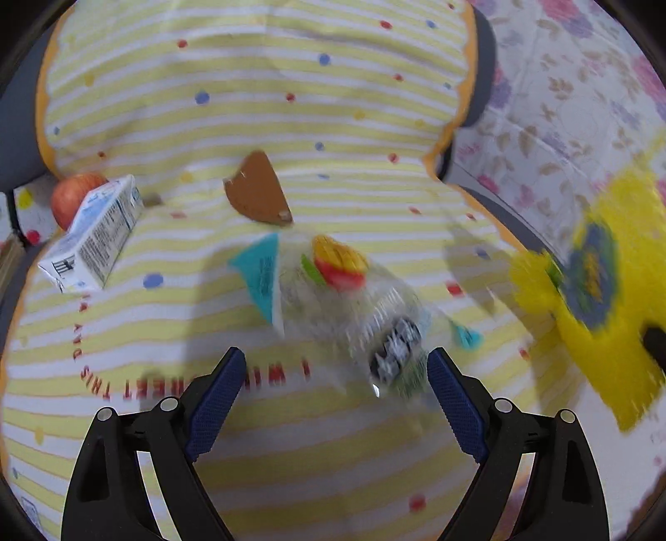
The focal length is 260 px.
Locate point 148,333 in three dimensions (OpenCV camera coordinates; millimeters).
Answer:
(-105, 28, 115)

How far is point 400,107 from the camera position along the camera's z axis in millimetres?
274

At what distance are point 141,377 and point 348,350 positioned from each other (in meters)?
0.112

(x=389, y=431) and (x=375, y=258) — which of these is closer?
(x=389, y=431)

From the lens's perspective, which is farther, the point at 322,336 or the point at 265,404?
the point at 322,336

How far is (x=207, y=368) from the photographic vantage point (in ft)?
0.368

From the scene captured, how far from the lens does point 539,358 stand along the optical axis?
0.157m

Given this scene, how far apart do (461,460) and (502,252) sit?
0.224 m

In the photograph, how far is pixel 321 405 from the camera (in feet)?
0.372

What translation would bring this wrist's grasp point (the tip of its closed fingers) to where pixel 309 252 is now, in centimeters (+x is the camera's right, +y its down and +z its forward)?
(-1.4, -5.2, 0.9)

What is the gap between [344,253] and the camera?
5.89 inches

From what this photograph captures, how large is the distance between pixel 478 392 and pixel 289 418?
0.268ft

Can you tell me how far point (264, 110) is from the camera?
8.92 inches

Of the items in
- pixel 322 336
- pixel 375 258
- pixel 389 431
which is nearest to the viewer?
pixel 389 431

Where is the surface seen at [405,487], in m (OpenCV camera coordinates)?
(0.035, 0.100, 0.093)

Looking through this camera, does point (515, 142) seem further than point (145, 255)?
Yes

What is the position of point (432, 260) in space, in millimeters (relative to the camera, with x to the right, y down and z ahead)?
(85, -20, 212)

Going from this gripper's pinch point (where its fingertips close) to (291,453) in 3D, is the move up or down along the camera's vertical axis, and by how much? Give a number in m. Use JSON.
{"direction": "down", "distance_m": 0.041}

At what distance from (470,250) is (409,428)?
0.192 meters

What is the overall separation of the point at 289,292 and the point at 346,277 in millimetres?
32

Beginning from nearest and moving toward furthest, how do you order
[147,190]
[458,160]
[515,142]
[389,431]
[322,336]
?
[389,431], [322,336], [147,190], [515,142], [458,160]

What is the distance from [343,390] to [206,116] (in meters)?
0.279

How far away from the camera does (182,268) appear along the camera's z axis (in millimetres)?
152

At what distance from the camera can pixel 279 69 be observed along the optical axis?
193mm

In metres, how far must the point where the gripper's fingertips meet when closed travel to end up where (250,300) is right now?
0.056

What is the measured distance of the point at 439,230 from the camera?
250 millimetres

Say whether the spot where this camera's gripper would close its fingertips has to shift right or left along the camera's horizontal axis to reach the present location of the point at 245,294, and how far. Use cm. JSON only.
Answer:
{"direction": "left", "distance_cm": 5.3}
